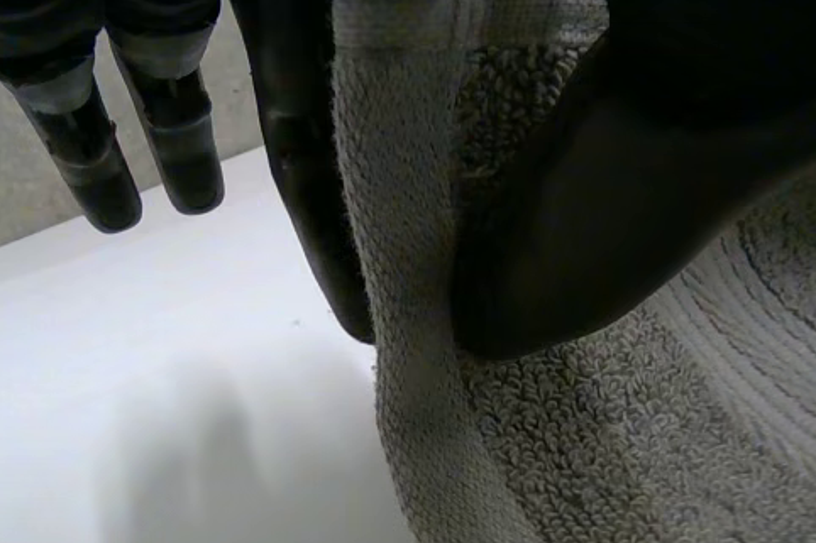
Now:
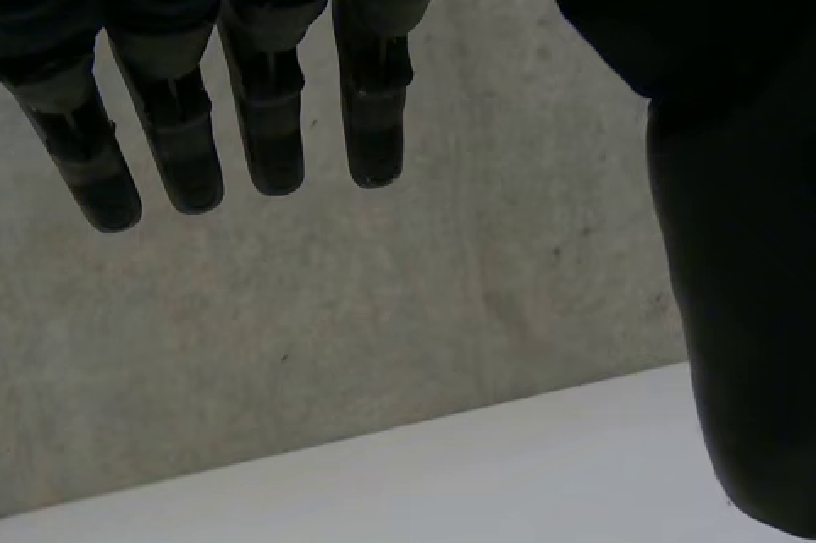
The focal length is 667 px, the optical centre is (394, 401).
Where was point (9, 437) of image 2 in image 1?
out of view
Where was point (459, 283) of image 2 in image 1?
out of view
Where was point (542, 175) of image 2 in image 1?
out of view
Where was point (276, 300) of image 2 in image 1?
out of view
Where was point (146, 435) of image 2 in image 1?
out of view
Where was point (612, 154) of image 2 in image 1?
out of view
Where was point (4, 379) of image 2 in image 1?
out of view
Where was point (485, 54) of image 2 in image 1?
out of view
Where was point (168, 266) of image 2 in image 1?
out of view
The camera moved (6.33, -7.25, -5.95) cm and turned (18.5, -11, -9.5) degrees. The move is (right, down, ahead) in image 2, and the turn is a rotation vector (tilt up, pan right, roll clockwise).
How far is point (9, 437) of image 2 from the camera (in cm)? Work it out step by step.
Match in image 1: out of view, so can't triangulate
Depth by eye: about 65.8 cm
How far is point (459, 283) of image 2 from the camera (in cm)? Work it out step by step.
Match in image 1: out of view, so can't triangulate
Depth by eye: about 70.7 cm
